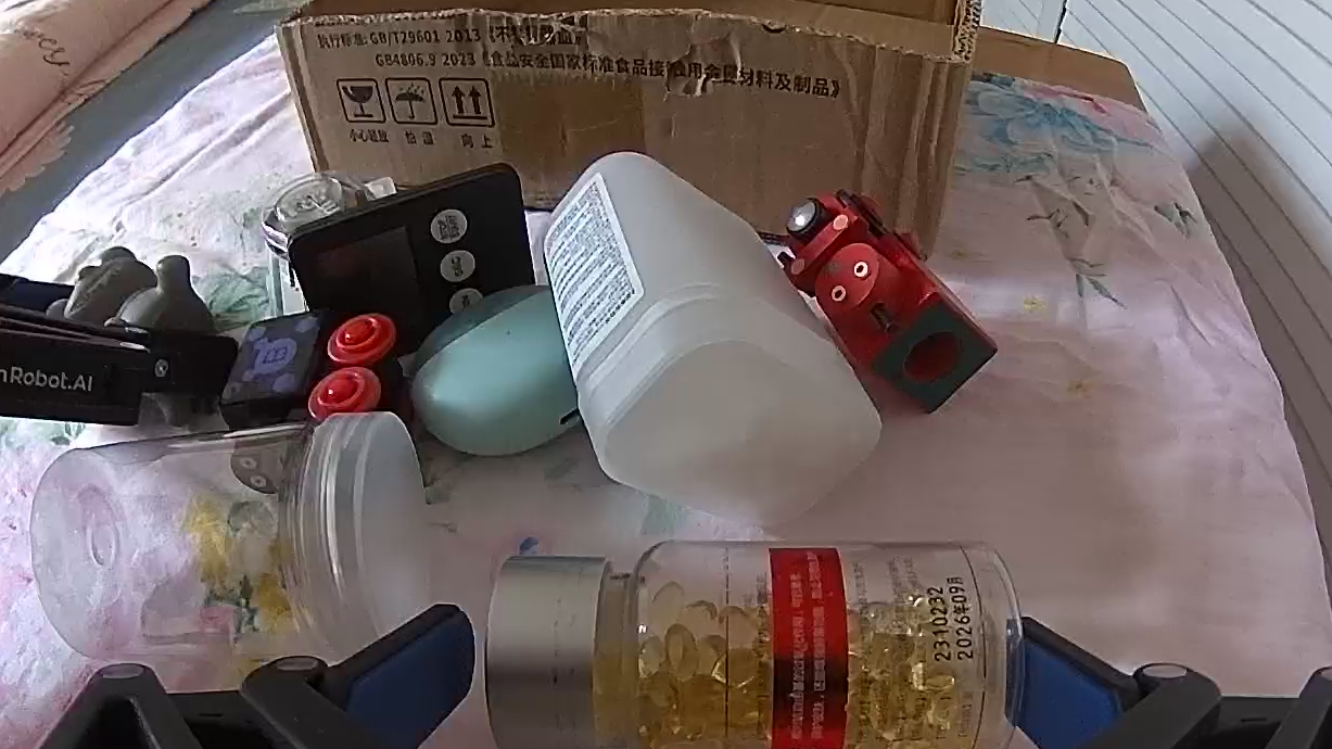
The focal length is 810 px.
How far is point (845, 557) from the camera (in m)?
0.136
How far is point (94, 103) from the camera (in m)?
0.589
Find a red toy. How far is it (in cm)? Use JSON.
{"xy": [886, 306], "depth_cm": 19.2}
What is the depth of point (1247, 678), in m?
0.164
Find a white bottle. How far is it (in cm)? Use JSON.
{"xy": [718, 394], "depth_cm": 15.7}
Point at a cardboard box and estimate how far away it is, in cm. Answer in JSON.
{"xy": [777, 51], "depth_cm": 21.7}
